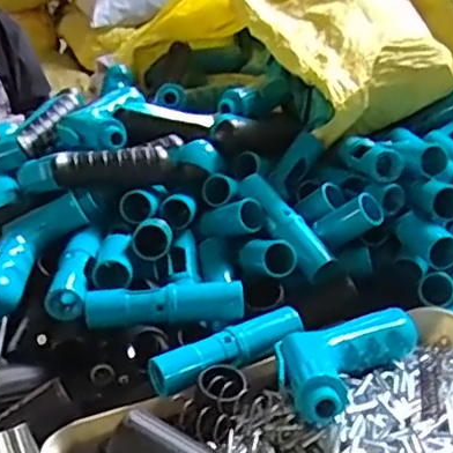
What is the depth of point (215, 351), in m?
0.501
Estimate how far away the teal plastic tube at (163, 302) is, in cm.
53.4
